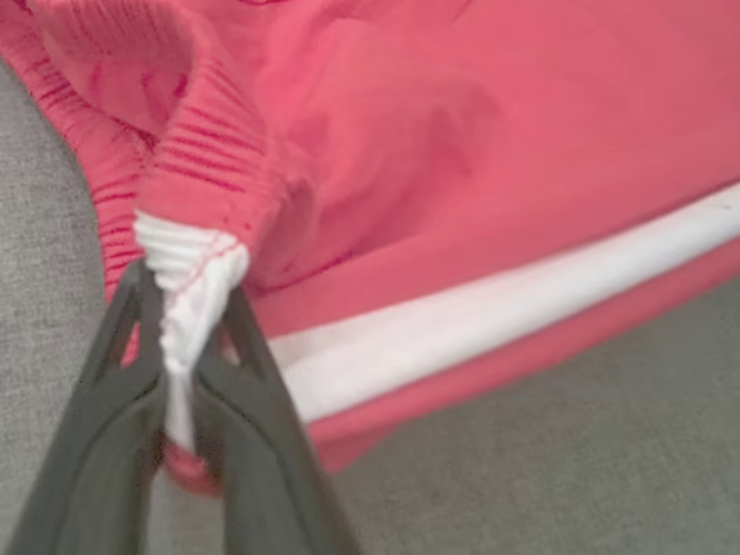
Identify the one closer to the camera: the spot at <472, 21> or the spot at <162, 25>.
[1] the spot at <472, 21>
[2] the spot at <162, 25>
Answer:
2
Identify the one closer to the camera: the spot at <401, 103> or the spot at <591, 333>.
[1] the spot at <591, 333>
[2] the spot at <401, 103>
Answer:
1
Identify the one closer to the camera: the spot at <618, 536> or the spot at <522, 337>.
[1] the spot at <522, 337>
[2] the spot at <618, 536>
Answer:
1
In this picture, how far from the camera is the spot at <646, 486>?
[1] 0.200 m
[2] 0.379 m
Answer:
1
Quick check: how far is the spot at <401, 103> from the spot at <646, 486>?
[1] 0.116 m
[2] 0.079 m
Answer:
1
